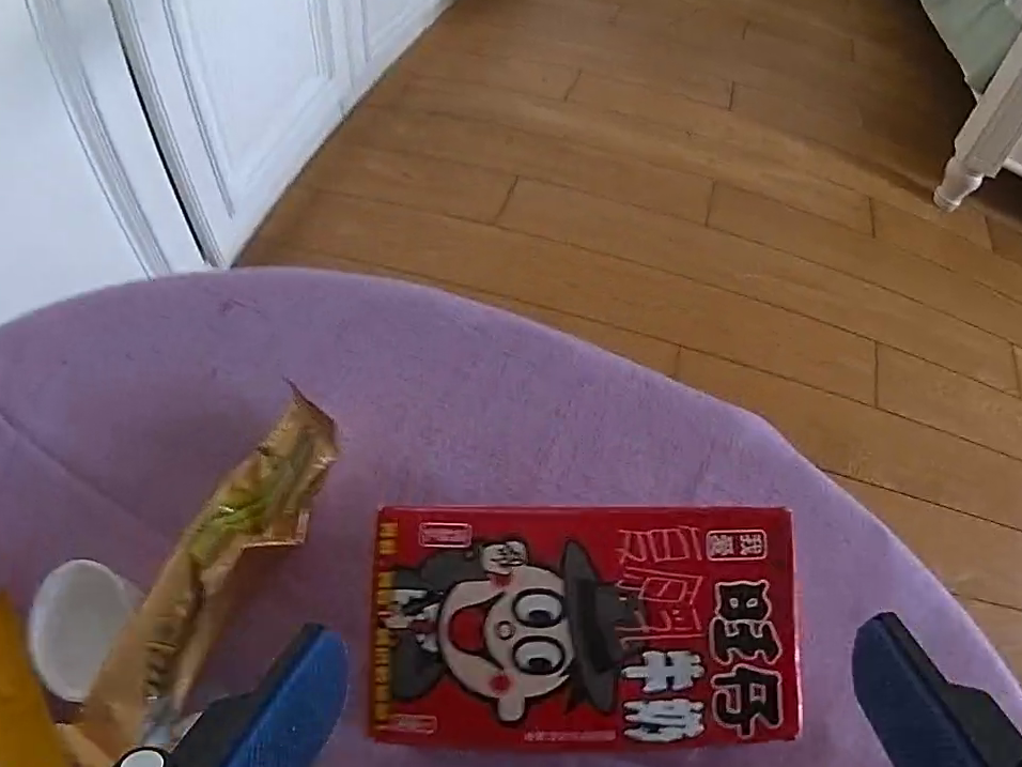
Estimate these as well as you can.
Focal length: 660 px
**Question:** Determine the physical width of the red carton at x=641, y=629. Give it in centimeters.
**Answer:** Close to 4.7 centimeters.

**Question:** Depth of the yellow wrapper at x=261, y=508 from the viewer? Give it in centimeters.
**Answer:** 14.2 centimeters from the camera.

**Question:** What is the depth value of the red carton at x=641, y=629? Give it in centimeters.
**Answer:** Maybe 12.3 centimeters.

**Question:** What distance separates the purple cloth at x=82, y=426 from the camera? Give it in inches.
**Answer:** Around 5.9 inches.

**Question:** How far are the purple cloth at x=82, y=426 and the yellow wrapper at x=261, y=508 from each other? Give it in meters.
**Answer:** About 0.074 meters apart.

